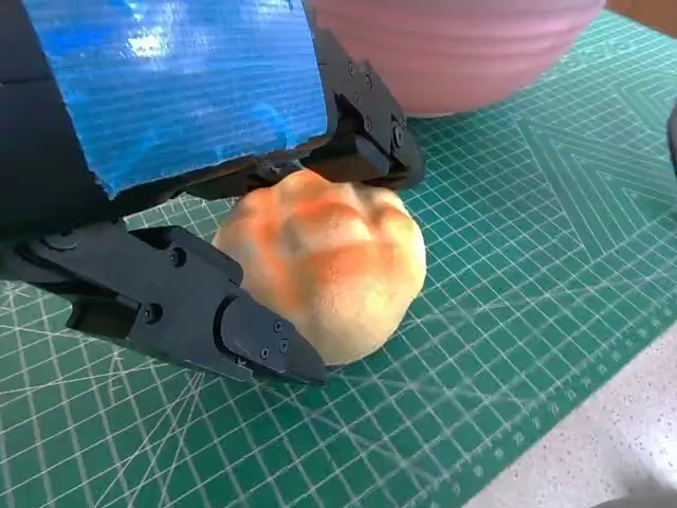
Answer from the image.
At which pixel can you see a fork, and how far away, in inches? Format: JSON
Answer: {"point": null, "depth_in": null}
Point to the bun, then give the depth in inches. Format: JSON
Answer: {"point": [324, 258], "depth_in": 4.9}
Figure out whether the spot at (653, 51) or the spot at (141, 329) is nearer the camera. Format: JSON
Answer: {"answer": "spot at (141, 329)"}
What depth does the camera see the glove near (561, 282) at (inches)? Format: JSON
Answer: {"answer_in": null}
Based on this photo, what's the distance between the bowl near (456, 53) and the spot at (586, 399) (inches)? Format: JSON
Answer: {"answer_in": 6.0}
